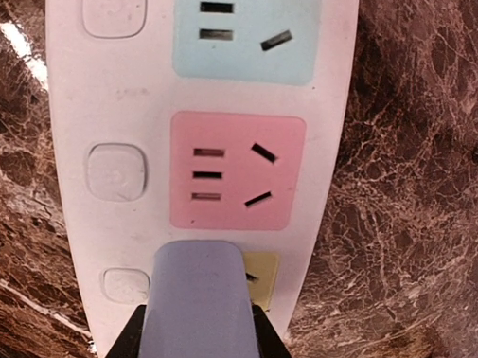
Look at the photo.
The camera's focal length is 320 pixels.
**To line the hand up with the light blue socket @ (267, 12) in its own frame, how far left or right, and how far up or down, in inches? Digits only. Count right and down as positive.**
[+0.6, -3.4]

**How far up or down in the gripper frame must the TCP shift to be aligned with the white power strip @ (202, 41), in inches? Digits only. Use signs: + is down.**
-3.2

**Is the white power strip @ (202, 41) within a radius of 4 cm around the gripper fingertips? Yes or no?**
No

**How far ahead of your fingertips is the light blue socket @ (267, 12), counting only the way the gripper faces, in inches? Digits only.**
0.5

